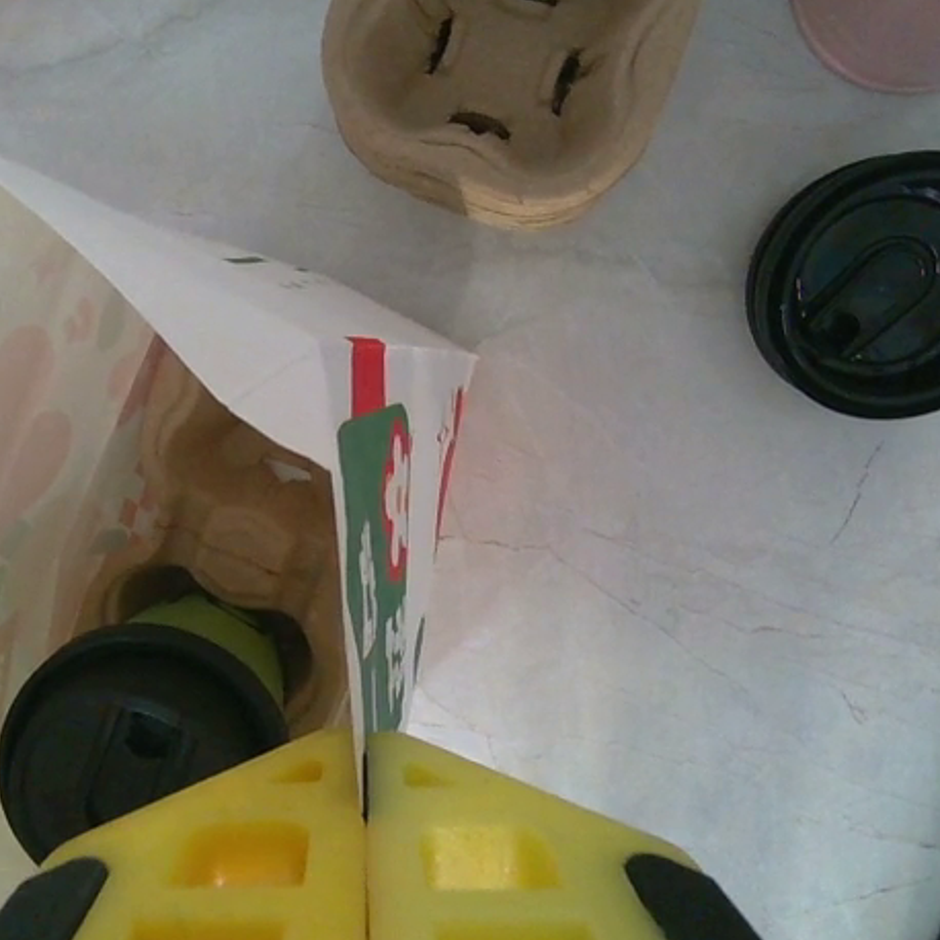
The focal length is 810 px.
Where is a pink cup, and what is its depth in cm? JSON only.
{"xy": [897, 33], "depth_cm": 27.1}
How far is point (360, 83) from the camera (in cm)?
25.5
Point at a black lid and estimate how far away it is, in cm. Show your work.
Position in the image: (883, 276)
Endpoints: (882, 157), (882, 417)
Size in the image = 417 - 157 = 260 px
Actual size ~ 8.9 cm
Depth = focal length * actual size / size in the image = 810 * 8.9 / 260 = 27.7 cm
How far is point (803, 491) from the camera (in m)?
0.325
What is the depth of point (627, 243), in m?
0.323
